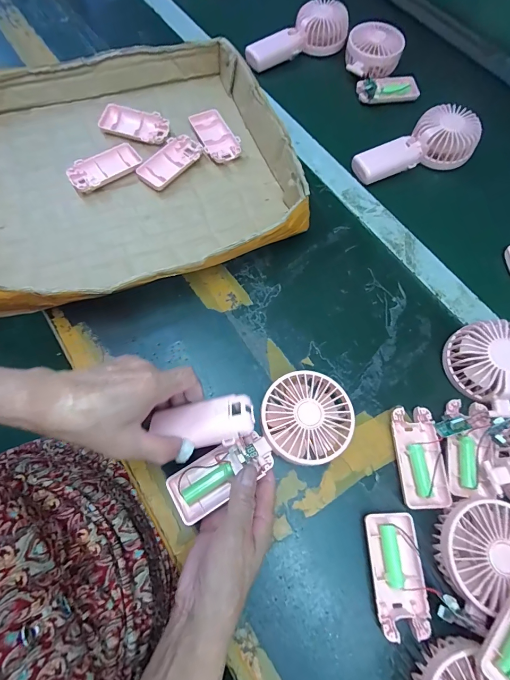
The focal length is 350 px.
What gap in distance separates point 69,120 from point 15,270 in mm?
264

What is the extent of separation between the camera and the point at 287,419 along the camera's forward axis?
31.7cm

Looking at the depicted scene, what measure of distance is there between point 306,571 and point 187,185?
1.555 feet

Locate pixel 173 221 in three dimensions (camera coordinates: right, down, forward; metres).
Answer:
(-0.106, -0.153, 0.449)

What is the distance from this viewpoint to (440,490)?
336mm

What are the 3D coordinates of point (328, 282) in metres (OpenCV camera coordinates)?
(0.091, -0.071, 0.431)

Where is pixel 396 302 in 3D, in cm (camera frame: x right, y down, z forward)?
(17.3, -4.7, 42.4)

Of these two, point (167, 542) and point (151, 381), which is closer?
point (151, 381)

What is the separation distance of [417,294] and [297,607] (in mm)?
355

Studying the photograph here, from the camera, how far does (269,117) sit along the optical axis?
0.48 metres

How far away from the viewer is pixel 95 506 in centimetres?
33.4

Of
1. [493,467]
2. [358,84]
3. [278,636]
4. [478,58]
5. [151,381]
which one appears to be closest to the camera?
[151,381]

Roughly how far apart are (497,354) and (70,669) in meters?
0.43

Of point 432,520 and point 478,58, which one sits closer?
point 432,520

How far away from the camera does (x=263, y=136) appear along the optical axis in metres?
0.48

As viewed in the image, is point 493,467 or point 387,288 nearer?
point 493,467

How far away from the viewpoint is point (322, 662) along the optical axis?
0.29 metres

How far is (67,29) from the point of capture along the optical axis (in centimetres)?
63.4

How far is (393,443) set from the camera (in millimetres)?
355

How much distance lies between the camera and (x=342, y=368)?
0.39 meters

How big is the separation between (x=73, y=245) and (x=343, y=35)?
0.57 meters

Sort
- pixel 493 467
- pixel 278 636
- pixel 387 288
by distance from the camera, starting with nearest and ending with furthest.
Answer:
pixel 278 636 → pixel 493 467 → pixel 387 288

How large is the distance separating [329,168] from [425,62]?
0.33m
